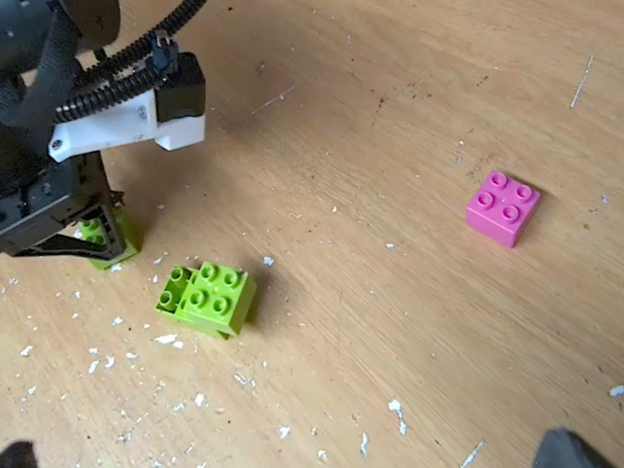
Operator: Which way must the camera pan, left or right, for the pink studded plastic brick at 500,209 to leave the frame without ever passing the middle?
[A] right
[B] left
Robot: [B] left
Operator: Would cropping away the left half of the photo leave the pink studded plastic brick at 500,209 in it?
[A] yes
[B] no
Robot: [A] yes
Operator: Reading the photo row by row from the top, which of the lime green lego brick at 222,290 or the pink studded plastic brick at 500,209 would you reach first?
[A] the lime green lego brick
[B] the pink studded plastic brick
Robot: [B] the pink studded plastic brick
